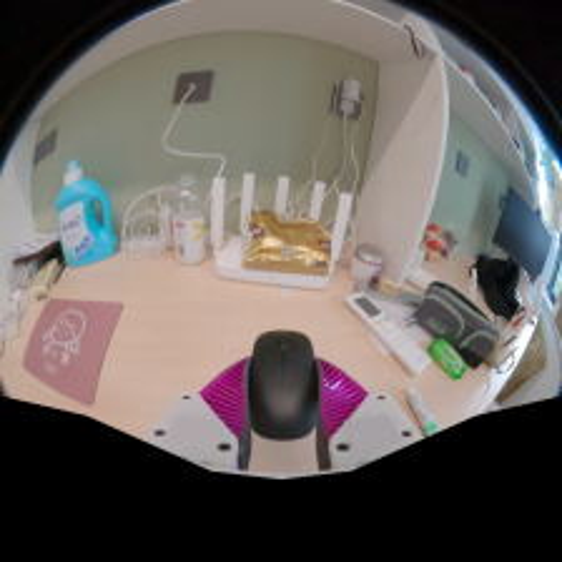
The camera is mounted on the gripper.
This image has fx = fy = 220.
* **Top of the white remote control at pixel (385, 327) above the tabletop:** 2.1 centimetres.
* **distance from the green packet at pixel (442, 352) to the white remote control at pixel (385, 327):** 12.7 centimetres.
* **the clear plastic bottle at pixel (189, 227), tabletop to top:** 14.5 centimetres.
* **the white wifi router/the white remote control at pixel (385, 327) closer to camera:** The white remote control.
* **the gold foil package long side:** 14.7 centimetres.
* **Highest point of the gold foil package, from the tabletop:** 12.2 centimetres.
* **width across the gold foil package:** 9.5 centimetres.
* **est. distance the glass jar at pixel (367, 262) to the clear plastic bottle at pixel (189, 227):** 36.5 centimetres.
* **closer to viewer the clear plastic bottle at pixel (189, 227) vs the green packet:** The green packet.
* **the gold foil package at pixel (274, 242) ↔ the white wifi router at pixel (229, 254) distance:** 10.4 centimetres.
